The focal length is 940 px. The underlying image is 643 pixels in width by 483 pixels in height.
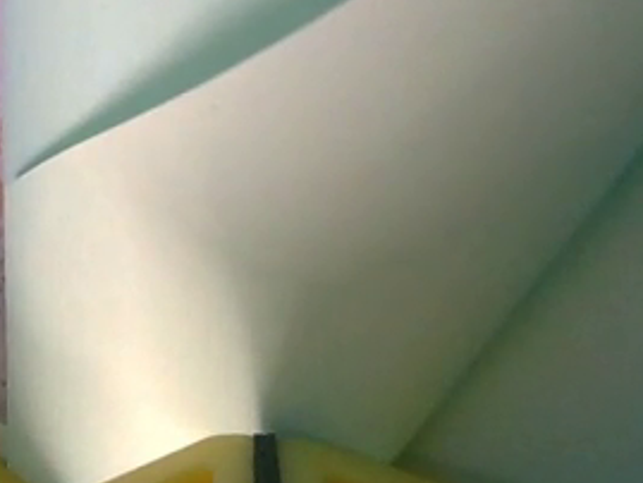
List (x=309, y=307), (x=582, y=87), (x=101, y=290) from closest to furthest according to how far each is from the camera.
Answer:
(x=582, y=87) → (x=309, y=307) → (x=101, y=290)

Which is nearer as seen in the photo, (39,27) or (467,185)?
(467,185)

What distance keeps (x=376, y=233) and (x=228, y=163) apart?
0.056 feet

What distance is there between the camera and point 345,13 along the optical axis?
71mm

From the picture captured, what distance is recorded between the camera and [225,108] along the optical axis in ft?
0.276

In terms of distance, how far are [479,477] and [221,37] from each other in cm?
4.4

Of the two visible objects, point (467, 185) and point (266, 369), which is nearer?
point (467, 185)

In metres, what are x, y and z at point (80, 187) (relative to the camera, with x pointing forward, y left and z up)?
(0.103, 0.027, 0.006)

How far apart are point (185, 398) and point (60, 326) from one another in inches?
0.88

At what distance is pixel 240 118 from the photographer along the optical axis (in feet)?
0.273

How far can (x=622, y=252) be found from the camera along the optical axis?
0.222 ft

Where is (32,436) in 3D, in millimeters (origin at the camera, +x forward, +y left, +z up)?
(126, 39, -26)

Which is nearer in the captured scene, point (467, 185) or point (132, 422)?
point (467, 185)

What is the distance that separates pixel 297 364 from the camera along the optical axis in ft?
0.289

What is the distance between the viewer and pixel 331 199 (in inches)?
3.09

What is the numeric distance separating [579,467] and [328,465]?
2.1 cm

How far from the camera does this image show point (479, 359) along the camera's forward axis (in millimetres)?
77

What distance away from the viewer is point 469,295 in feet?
0.244

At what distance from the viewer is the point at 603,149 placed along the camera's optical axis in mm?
65

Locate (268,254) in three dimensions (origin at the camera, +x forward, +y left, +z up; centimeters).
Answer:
(8.5, 0.5, -0.1)

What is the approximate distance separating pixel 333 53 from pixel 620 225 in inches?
0.98

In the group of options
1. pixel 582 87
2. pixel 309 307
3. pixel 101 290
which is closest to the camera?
pixel 582 87
